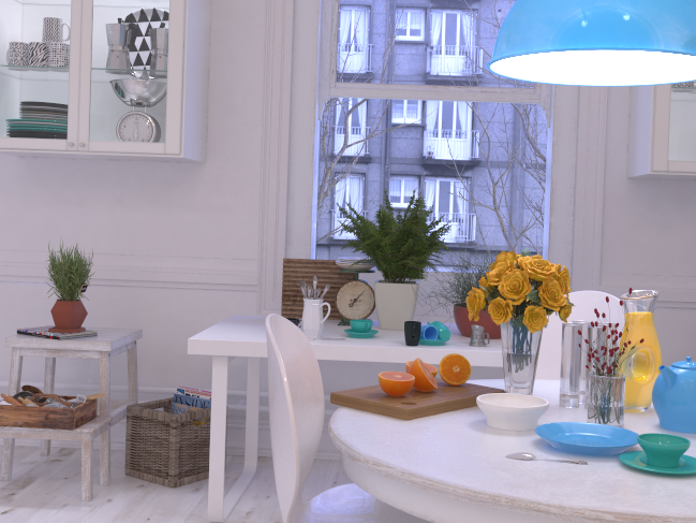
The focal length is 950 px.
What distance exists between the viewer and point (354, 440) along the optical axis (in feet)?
5.76

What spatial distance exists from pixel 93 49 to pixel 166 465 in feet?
5.30

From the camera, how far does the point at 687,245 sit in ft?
13.0

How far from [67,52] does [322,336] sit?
1.54 m

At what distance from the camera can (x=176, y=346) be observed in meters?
4.15

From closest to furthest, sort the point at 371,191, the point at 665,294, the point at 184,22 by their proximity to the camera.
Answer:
the point at 184,22 → the point at 665,294 → the point at 371,191

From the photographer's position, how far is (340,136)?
24.3ft

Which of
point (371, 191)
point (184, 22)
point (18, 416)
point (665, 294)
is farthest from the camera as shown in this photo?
point (371, 191)

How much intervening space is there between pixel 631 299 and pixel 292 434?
856 millimetres

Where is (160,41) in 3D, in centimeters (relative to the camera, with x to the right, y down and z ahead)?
(-73, -85, 369)

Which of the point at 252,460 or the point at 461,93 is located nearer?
the point at 252,460

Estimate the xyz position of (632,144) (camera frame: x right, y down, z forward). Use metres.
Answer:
(1.18, -0.48, 3.89)

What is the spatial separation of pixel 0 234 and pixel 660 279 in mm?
2838

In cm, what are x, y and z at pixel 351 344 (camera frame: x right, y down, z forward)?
(1, 27, 310)

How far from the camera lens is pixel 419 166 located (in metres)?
7.36

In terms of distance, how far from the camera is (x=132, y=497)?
11.4ft

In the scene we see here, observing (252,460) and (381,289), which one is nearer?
(381,289)

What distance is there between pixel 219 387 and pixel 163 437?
1.99ft

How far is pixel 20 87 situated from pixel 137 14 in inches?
21.2

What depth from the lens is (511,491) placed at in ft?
4.79

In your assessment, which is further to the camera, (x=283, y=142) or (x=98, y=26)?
(x=283, y=142)

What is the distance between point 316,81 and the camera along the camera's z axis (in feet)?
13.4

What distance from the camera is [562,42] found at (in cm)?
203
